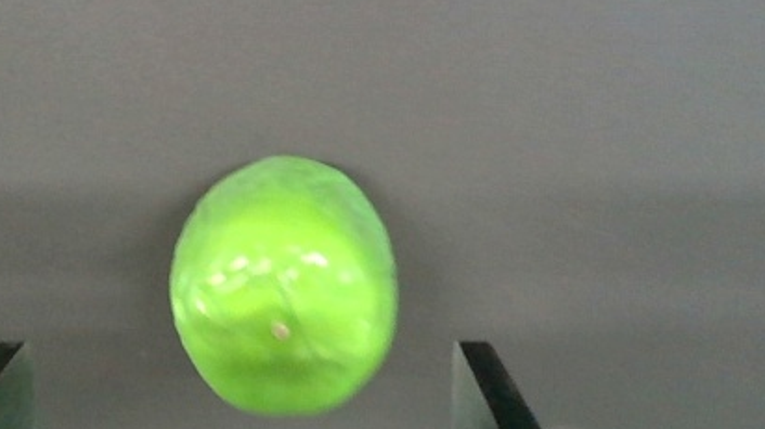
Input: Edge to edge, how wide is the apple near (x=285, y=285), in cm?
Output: 7.0 cm
